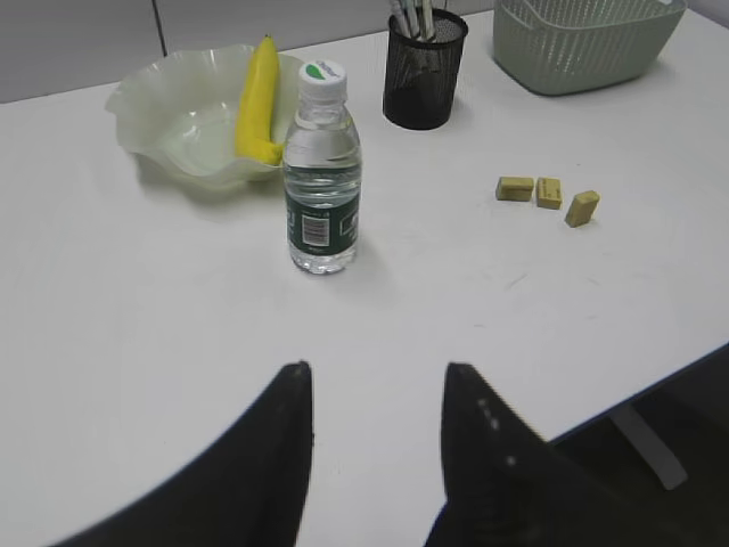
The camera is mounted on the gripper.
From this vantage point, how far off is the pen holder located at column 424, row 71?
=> 0.570 m
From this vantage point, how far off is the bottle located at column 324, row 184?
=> 0.397 m
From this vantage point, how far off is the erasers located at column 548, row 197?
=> 0.532 m
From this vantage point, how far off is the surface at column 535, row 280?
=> 0.475 m
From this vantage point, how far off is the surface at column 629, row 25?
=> 0.617 m
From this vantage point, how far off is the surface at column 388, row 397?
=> 0.394 m
